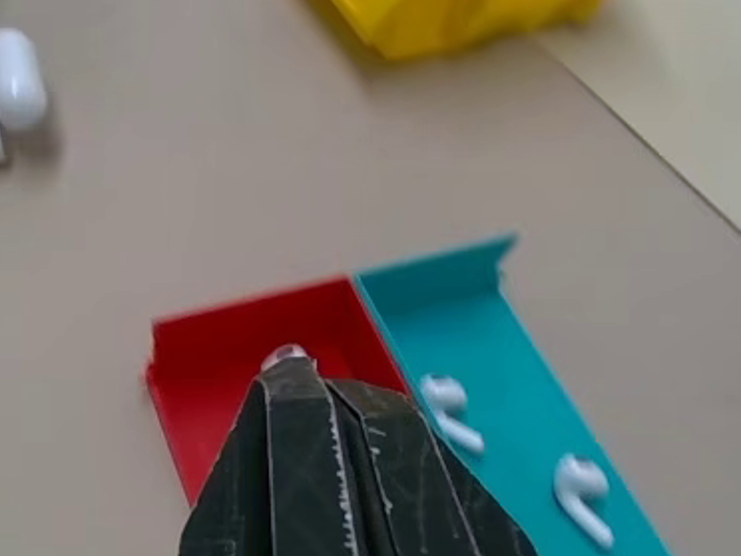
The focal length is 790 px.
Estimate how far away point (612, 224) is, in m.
0.351
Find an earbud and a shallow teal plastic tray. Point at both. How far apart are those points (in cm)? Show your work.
Earbud: pixel (580, 481), depth ≈ 26.3 cm
Shallow teal plastic tray: pixel (443, 311), depth ≈ 30.5 cm
Difference in the image plane ≈ 6.9 cm
Depth difference = 30.5 - 26.3 = 4.2 cm
Straight-line distance = √(difference in the image plane² + depth difference²) = √(6.9² + 4.2²) = 8.1 cm
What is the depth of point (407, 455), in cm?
7.1
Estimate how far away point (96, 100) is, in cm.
35.3
